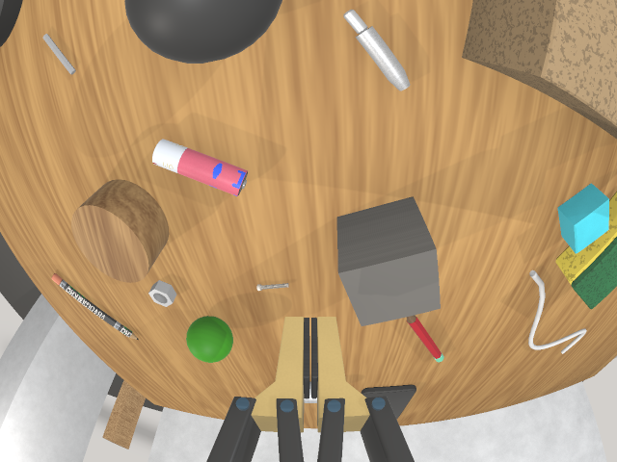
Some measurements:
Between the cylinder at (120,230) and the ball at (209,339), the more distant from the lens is the ball.
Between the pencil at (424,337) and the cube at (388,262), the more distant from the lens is the pencil.
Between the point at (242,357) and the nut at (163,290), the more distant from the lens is the point at (242,357).
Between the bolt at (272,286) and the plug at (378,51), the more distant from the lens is the bolt.
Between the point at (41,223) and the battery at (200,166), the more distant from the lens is the point at (41,223).
